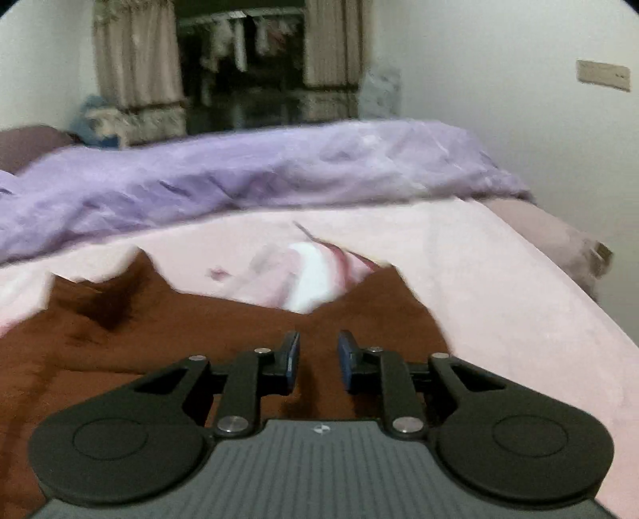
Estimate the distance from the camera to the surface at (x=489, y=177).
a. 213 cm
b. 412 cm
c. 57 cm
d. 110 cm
c.
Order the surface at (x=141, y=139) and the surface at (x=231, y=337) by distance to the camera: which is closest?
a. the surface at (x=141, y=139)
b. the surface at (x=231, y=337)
b.
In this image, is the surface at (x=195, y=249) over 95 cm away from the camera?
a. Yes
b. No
b.
